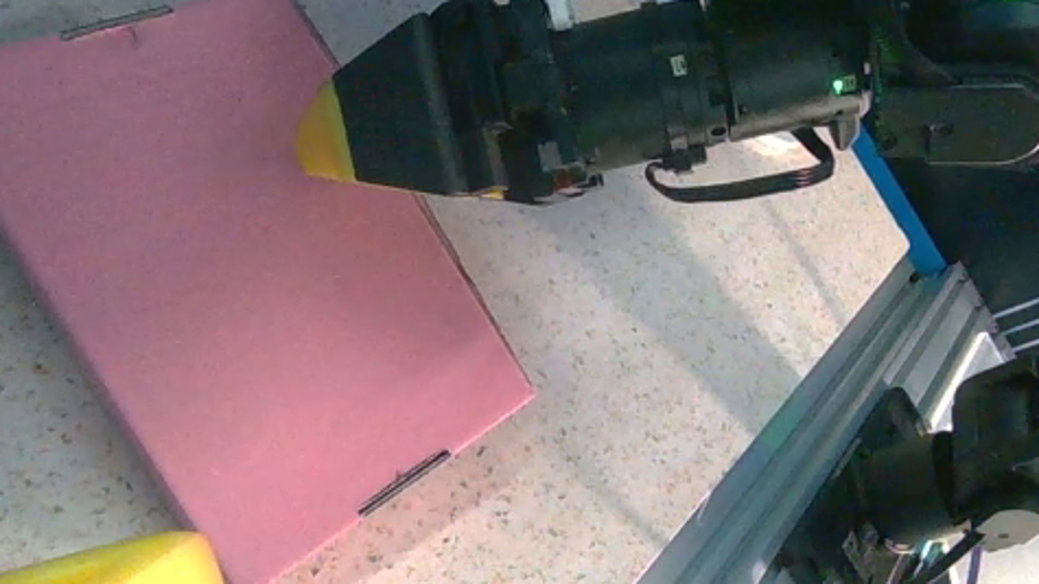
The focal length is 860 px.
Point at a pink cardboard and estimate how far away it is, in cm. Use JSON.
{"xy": [283, 329], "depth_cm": 31.1}
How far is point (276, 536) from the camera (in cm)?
28.7
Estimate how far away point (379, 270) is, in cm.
34.3
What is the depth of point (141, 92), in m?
0.306
